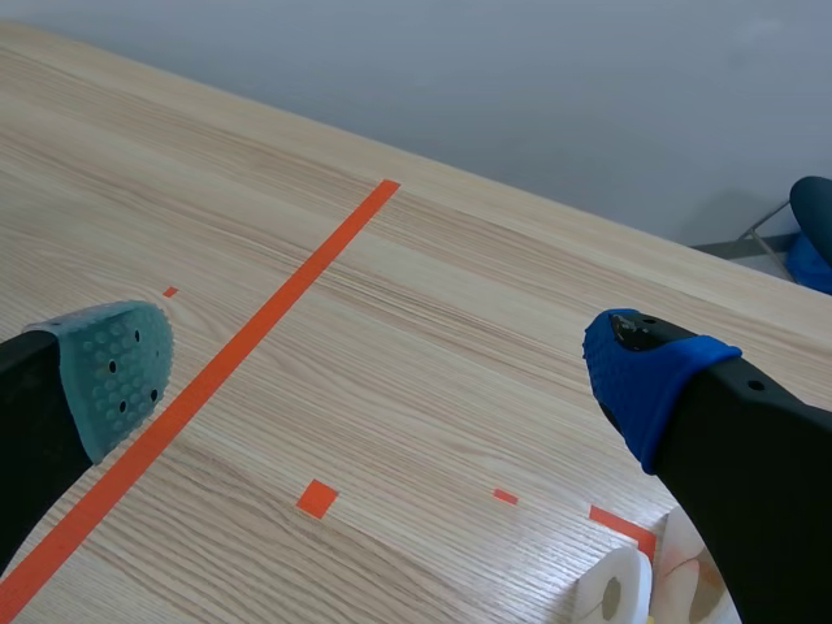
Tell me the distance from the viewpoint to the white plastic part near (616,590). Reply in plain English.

The distance between the lens and the white plastic part near (616,590) is 9.6 in.

